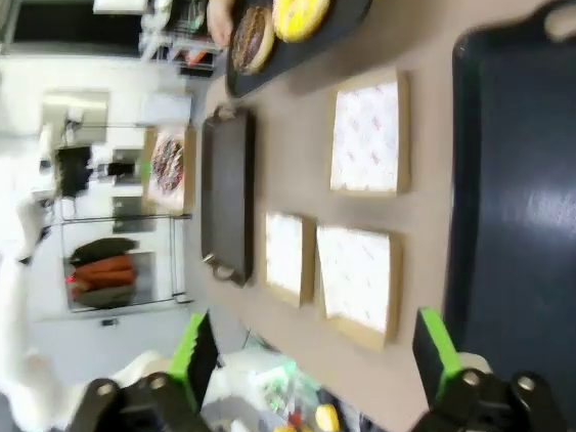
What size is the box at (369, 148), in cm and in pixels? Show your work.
Physical span ≈ 16.0 cm
Edges: (369, 73), (369, 196)
Apparent span = 196 - 73 = 123 px
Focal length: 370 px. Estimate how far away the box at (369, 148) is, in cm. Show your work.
Distance = focal length × physical span / apparent span = 370 × 16.0 / 123 = 48.1 cm
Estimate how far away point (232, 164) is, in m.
0.83
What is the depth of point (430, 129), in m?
0.40
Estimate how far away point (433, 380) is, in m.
0.10
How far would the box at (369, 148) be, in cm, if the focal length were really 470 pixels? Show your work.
Distance = focal length × physical span / apparent span = 470 × 16.0 / 123 = 61.1 cm
